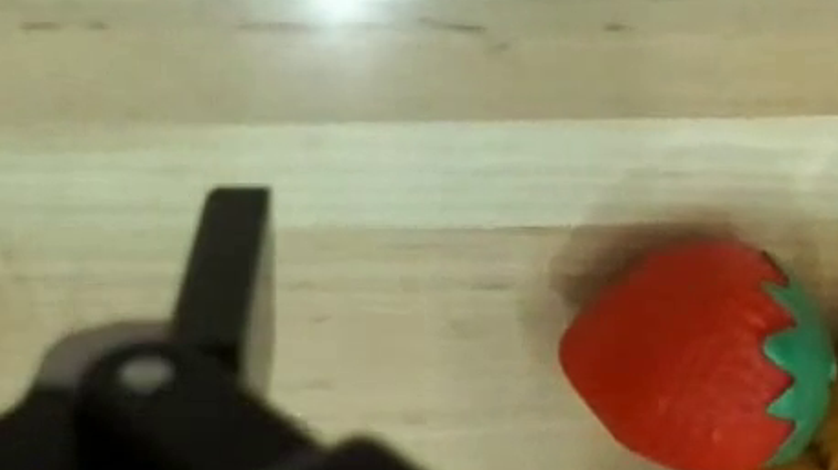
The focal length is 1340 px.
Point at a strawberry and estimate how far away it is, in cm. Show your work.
Location: (694, 361)
Opposite edges: (616, 271), (799, 454)
Size in the image = √((799 - 616)² + (454 - 271)²) = 259 px
Physical size ≈ 4.7 cm
Depth = focal length × physical size / size in the image = 1340 × 4.7 / 259 = 24.3 cm
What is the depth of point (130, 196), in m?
0.261
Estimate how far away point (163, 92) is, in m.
0.249
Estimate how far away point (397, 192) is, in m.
0.265
